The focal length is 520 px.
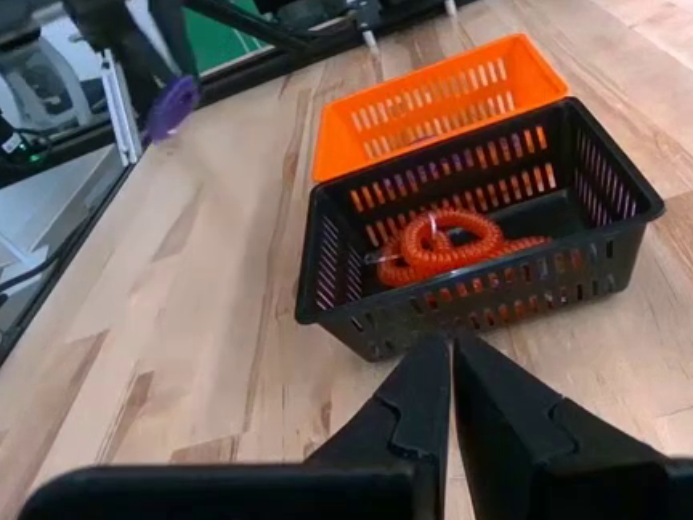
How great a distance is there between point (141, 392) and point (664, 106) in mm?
368

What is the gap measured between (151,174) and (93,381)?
31.3cm

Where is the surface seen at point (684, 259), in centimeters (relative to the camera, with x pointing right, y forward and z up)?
(15.5, 22.4, 0.0)

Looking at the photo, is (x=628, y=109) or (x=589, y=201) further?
(x=628, y=109)

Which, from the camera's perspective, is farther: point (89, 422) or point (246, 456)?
point (89, 422)

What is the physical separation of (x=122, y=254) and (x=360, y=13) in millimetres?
424

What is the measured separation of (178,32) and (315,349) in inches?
9.63

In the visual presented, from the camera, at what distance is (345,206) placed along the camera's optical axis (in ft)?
1.00

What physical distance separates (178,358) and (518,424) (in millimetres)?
290

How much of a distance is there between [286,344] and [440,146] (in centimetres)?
13.8

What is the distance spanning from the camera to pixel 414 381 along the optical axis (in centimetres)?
8.0

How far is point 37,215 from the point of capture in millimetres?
2471

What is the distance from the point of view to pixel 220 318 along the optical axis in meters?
0.34

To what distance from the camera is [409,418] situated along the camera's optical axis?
0.223 feet

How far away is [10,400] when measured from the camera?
1.195 feet

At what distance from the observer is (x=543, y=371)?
213 millimetres

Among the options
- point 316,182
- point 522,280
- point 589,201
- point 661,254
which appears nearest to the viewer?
point 522,280

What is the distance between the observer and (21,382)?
14.78 inches

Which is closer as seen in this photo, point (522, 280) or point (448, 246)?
point (522, 280)

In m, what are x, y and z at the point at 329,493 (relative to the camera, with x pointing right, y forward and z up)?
(-0.001, 0.035, -0.016)

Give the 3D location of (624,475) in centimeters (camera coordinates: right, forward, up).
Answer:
(2.2, 3.8, -1.7)

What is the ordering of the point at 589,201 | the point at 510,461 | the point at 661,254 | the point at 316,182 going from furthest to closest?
the point at 316,182
the point at 589,201
the point at 661,254
the point at 510,461

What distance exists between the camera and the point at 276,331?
0.31m
